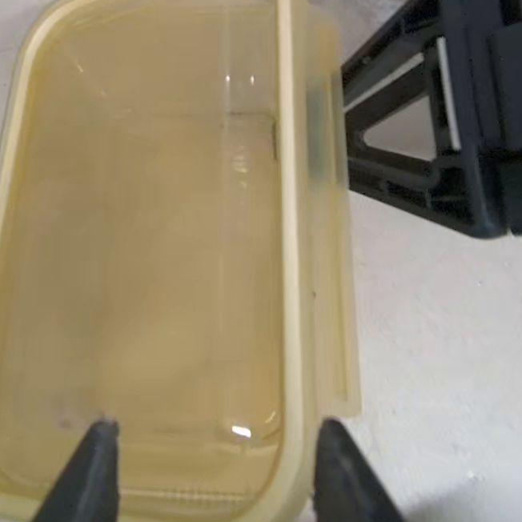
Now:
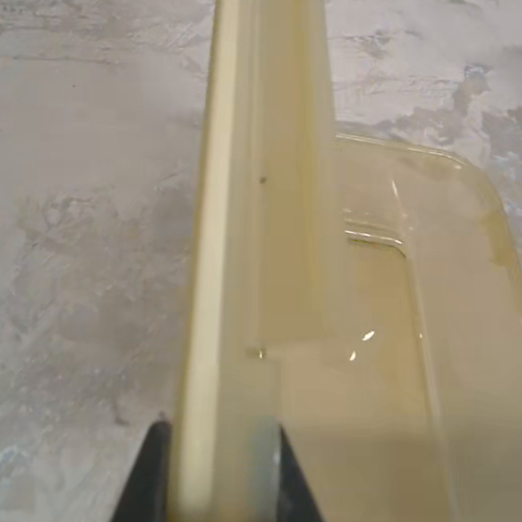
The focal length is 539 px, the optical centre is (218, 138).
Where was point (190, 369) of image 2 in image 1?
moved
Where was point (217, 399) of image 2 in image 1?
moved
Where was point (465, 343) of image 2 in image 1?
hidden
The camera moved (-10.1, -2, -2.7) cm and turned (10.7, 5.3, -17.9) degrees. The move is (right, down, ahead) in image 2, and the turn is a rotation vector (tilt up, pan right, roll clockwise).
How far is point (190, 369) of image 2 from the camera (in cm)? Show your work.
Same point in image 1: it moved, so can't triangulate
Depth ≈ 7.7 cm
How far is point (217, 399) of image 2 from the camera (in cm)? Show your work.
Same point in image 1: it moved, so can't triangulate
Depth ≈ 7.4 cm
